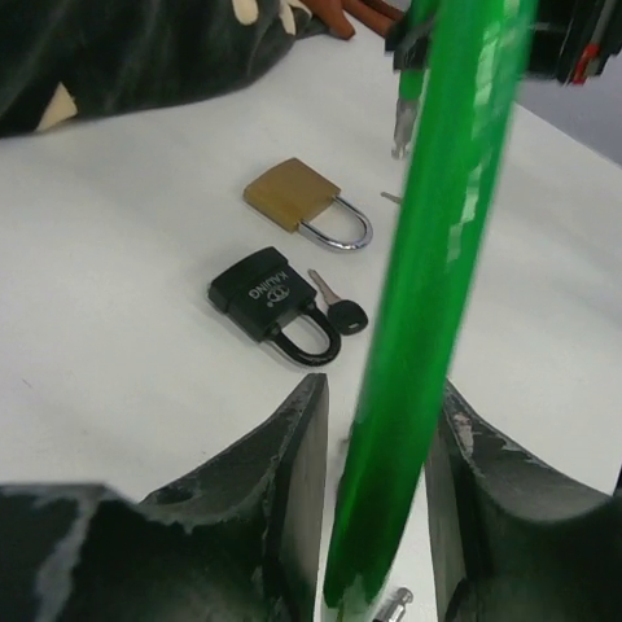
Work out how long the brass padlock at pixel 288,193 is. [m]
0.100 metres

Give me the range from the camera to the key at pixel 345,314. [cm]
39.9 centimetres

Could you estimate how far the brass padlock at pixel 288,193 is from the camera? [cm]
44.5 centimetres

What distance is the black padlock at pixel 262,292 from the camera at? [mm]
361 millimetres

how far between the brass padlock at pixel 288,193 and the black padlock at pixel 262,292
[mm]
117 millimetres

